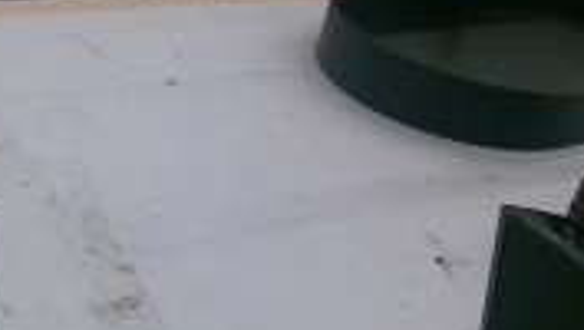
<question>How much deeper does the spot near x=532, y=54 sit in the image than point x=344, y=51 in millimeters?</question>
<answer>122mm</answer>
<question>By what amount is point x=420, y=212 deeper than the spot near x=136, y=295 in millimeters?</question>
<answer>80mm</answer>
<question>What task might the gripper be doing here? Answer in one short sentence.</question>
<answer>It may be approaching or moving away from a dark round-edged object, but the exact task isn't clear.</answer>
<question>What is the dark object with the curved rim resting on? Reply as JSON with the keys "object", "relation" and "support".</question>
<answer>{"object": "dark object with a curved rim", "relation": "on", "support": "pale, marked surface"}</answer>
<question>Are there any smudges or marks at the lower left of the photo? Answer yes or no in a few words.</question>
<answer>Yes, there are some dark smudges.</answer>
